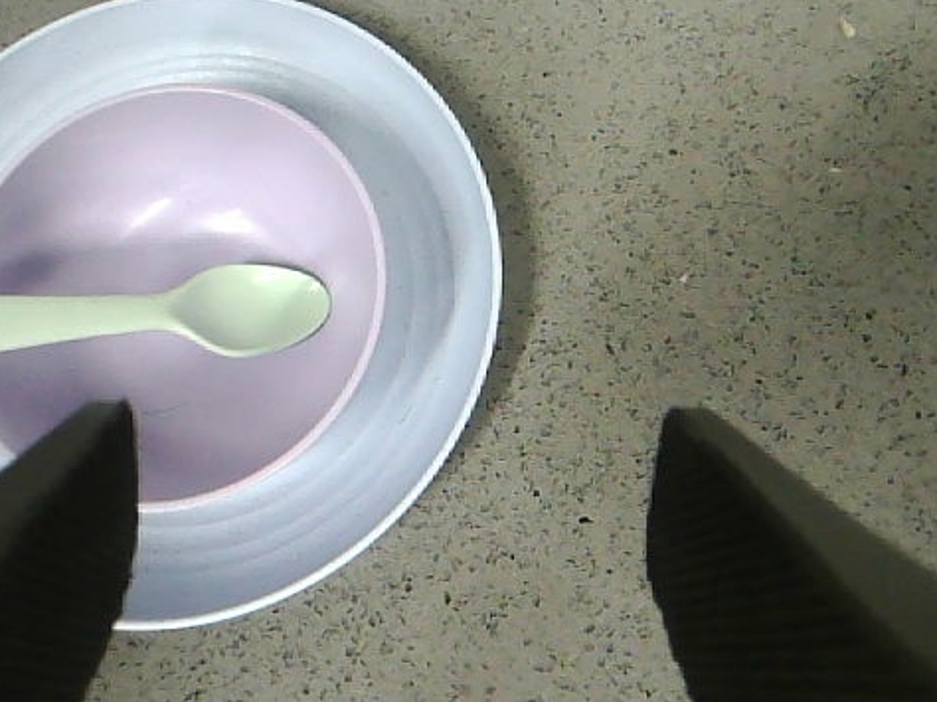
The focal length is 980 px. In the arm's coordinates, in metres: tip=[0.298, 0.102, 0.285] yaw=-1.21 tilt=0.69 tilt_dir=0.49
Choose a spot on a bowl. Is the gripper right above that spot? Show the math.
Bowl: pixel (236, 538)
Spot straight below the gripper: (457, 517)
Error right in the picture ~ -0.070 m
Error up in the picture ~ -0.008 m
Picture right, in the arm's axes = (cos(yaw), sin(yaw)) = (cos(-1.21), sin(-1.21)) = (0.353, -0.936)
Picture up, in the arm's axes = (-sin(yaw), cos(yaw)) = (0.936, 0.353)
Move = error right * picture right + error up * picture up = -0.070 * (0.353, -0.936) + (-0.008) * (0.936, 0.353) = (-0.032, 0.063) m
Goal = tip + move = (0.298, 0.102) + (-0.032, 0.063) = (0.266, 0.165) m
Distance to move = sqrt((-0.032)**2 + 0.063**2) = 0.071 m
Lined up (within 0.02 m)? 0.071 >= 0.02, so no
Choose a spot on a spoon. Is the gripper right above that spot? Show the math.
Spoon: pixel (246, 311)
Spot straight below the gripper: (457, 517)
Error right in the picture ~ -0.071 m
Error up in the picture ~ 0.065 m
Picture right, in the arm's axes = (cos(yaw), sin(yaw)) = (cos(-1.21), sin(-1.21)) = (0.353, -0.936)
Picture up, in the arm's axes = (-sin(yaw), cos(yaw)) = (0.936, 0.353)
Move = error right * picture right + error up * picture up = -0.071 * (0.353, -0.936) + 0.065 * (0.936, 0.353) = (0.036, 0.089) m
Goal = tip + move = (0.298, 0.102) + (0.036, 0.089) = (0.334, 0.191) m
Distance to move = sqrt(0.036**2 + 0.089**2) = 0.096 m
Lined up (within 0.02 m)? 0.096 >= 0.02, so no
